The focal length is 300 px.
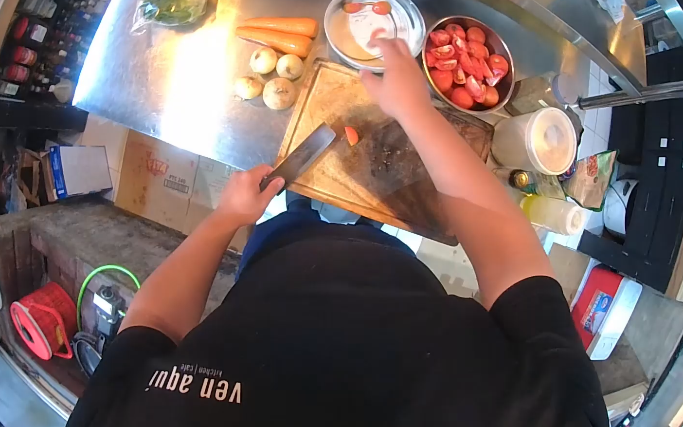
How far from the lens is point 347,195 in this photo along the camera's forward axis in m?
0.645

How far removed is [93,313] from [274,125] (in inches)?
40.41

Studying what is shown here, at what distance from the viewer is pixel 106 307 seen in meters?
0.743

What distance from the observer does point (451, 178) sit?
1.306 ft

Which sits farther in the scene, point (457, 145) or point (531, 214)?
point (531, 214)

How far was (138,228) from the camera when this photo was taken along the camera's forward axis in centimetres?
125.9

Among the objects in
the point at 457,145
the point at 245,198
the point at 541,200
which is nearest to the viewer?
the point at 457,145

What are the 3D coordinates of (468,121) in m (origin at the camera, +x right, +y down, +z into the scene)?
(0.294, -0.205, 0.624)

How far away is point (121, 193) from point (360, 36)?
1532 mm

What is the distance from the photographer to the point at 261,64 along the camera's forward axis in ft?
1.891

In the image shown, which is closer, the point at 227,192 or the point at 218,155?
the point at 227,192

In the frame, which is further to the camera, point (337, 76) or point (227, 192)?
point (337, 76)

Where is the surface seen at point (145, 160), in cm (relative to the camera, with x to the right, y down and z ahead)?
(-105.7, -26.4, 135.2)

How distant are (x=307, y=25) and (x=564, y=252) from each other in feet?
6.917

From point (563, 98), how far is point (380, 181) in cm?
43.9

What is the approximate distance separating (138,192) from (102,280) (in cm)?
72.2

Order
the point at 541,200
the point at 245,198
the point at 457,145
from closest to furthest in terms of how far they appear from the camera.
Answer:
the point at 457,145
the point at 245,198
the point at 541,200

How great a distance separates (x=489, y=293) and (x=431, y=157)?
0.209m

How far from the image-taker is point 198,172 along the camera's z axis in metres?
1.386

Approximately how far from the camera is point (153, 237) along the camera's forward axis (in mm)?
1238

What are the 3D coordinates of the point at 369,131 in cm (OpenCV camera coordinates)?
(6.2, -17.6, 62.7)

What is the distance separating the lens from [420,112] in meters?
0.427

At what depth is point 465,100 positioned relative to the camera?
0.568m
